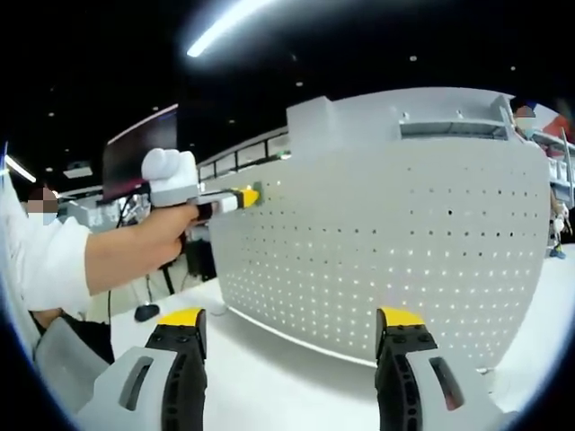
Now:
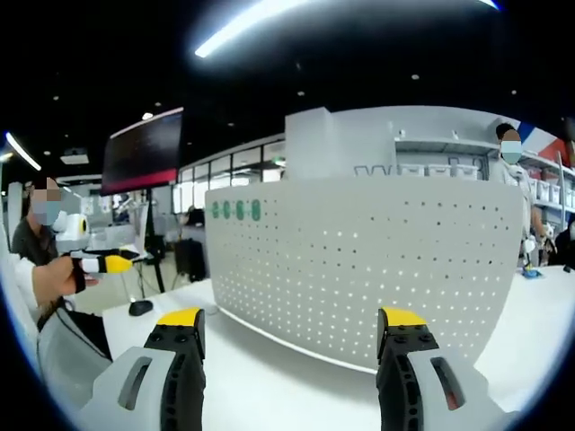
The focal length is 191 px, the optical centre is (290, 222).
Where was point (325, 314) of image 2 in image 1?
[344, 308]
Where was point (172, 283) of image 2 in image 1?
[180, 284]
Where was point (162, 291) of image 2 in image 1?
[171, 293]
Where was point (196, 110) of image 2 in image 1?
[196, 111]
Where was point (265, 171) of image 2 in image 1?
hidden
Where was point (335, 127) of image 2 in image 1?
[338, 115]
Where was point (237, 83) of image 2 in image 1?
[234, 80]
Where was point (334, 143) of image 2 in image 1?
[338, 131]
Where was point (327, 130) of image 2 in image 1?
[330, 119]
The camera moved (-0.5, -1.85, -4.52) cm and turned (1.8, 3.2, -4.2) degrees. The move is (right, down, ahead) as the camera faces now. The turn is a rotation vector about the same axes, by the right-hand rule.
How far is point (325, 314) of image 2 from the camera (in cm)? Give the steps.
Same point in image 1: (344, 308)
Lens distortion: too large to triangulate
Depth by eye ≈ 32.2 cm
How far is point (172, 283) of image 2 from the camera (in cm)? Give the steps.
Same point in image 1: (180, 284)
Lens distortion: too large to triangulate
Depth by eye ≈ 231.8 cm
